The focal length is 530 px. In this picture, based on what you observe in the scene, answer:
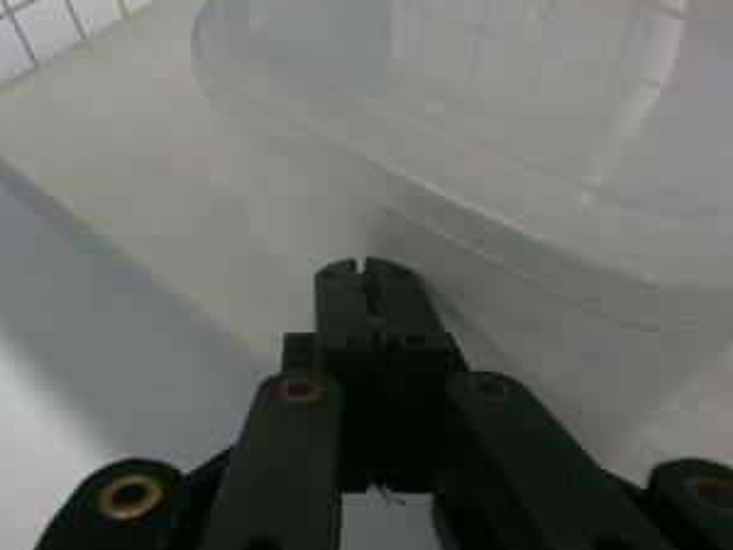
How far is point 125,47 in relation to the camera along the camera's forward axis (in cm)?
22.6

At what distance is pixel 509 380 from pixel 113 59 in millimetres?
222

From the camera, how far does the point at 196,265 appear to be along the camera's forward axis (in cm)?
15.3

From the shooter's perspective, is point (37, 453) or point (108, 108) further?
point (108, 108)

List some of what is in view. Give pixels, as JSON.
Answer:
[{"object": "translucent plastic container", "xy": [560, 140]}]

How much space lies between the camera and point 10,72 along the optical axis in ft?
0.775

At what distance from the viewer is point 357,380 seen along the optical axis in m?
0.078

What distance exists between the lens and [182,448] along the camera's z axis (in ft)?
0.448

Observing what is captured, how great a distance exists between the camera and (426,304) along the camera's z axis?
8.8 centimetres

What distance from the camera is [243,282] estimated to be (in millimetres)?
149

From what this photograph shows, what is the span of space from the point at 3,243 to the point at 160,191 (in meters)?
0.063

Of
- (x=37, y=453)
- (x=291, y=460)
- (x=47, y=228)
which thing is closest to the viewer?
(x=291, y=460)

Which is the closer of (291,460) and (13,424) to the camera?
(291,460)

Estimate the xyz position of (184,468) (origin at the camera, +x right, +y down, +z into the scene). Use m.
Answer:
(-0.047, 0.050, 0.133)

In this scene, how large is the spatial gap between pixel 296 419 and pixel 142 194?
132 mm

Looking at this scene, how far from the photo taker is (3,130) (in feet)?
0.626

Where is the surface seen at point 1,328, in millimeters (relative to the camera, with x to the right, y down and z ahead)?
(-115, 17, 156)

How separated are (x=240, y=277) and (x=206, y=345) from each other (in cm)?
2.4
